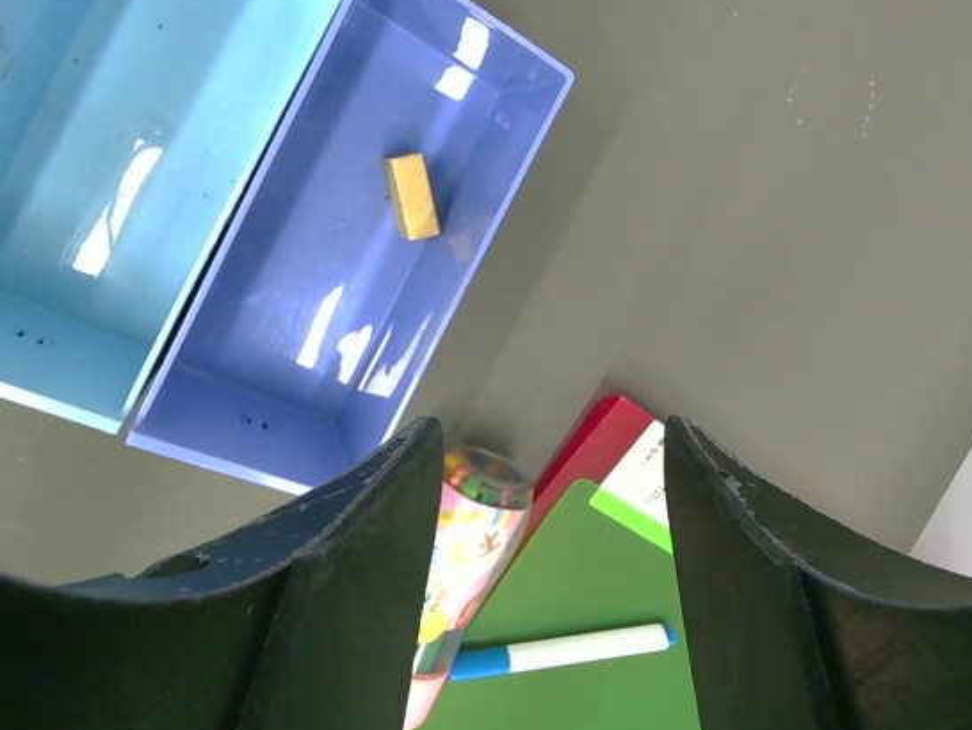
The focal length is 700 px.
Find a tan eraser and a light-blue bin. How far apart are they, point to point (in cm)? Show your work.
Tan eraser: pixel (410, 186), depth ~ 26.9 cm
Light-blue bin: pixel (164, 25), depth ~ 24.6 cm
Offset across the image ~ 9.8 cm
Depth offset = 26.9 - 24.6 = 2.3 cm
Distance = sqrt(offset across the image**2 + depth offset**2) = sqrt(9.8**2 + 2.3**2) = 10.1 cm
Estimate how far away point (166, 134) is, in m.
0.25
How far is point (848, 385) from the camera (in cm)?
40.2
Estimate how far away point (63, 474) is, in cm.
27.0
